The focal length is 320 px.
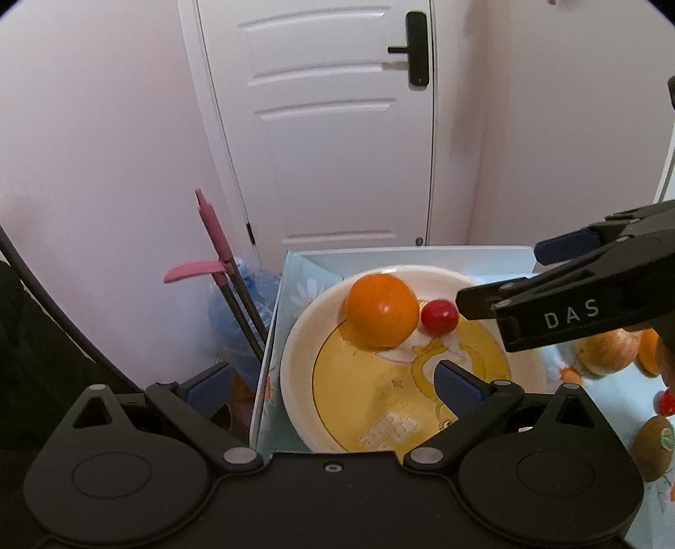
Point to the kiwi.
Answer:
(654, 449)

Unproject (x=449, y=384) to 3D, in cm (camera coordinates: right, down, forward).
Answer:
(4.6, 4.4, 11.7)

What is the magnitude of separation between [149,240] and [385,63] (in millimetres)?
901

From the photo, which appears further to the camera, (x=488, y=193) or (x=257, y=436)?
(x=488, y=193)

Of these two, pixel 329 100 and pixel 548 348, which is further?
pixel 329 100

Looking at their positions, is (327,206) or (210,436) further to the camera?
(327,206)

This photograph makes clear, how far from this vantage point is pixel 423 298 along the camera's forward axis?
0.943 ft

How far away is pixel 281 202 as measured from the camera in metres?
1.24

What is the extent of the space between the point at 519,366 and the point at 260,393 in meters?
0.20

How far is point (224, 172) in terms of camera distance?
3.709 ft

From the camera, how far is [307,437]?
0.580 feet

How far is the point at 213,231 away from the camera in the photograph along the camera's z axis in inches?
15.78

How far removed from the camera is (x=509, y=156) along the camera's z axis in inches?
32.50

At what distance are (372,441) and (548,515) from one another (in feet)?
0.60

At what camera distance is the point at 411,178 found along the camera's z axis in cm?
115.7

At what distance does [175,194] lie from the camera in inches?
33.48

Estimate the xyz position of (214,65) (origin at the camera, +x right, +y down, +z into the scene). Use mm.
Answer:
(-419, -731, 861)

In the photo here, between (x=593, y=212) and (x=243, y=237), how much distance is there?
1271mm
